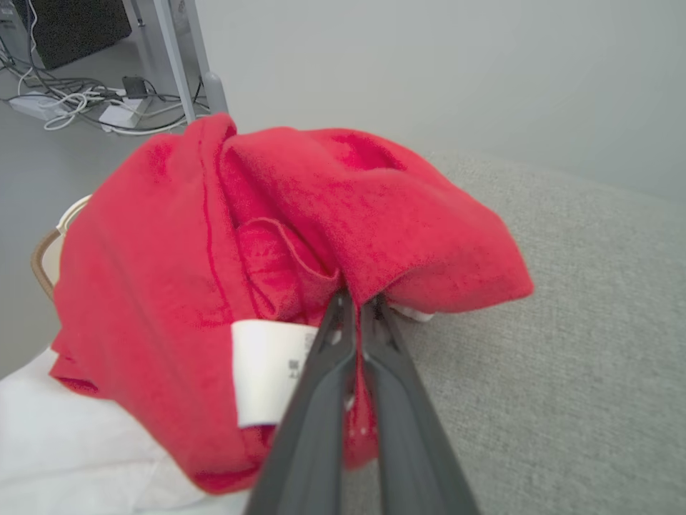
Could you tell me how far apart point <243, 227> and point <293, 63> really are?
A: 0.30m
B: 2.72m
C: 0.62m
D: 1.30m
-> C: 0.62m
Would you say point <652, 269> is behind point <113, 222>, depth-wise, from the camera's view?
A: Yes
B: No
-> A: Yes
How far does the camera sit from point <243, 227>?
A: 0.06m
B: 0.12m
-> B: 0.12m
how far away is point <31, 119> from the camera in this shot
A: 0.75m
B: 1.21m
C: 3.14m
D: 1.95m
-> B: 1.21m
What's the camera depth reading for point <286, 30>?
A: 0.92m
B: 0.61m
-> B: 0.61m
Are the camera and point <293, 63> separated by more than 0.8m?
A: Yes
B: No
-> B: No
